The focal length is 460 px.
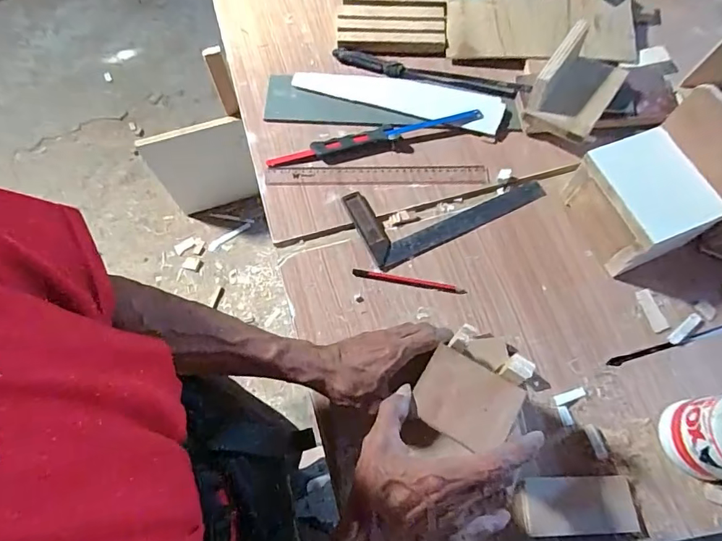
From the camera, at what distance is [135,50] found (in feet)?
5.704

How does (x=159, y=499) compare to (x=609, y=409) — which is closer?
(x=159, y=499)

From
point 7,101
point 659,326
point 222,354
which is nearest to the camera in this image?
point 222,354

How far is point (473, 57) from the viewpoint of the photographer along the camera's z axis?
0.707m

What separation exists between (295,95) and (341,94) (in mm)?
68

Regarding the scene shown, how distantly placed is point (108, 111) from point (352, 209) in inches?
59.47

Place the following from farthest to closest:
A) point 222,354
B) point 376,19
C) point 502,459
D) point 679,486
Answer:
point 376,19 > point 679,486 > point 222,354 > point 502,459

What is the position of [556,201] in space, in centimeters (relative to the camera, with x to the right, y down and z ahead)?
(25.9, -9.2, 62.2)

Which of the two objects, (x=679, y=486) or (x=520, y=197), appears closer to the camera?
(x=679, y=486)

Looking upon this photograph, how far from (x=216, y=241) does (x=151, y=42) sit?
89.0cm

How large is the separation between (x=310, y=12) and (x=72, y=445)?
741mm

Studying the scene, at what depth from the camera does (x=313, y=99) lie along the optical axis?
0.683 m

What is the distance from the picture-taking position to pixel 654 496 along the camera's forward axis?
0.488 m

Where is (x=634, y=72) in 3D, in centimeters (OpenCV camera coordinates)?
(39.3, -28.5, 67.7)

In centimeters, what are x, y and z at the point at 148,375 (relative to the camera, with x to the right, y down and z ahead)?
(-13.4, 6.6, 28.6)

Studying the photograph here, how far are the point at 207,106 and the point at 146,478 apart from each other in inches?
62.60

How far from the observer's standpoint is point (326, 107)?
67.7 centimetres

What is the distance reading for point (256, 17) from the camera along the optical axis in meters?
0.759

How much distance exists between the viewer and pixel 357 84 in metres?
0.691

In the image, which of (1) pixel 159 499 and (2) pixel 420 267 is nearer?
(1) pixel 159 499

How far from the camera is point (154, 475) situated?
26.3cm

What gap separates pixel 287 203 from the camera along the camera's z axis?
24.55 inches

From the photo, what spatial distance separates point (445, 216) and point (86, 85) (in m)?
1.717
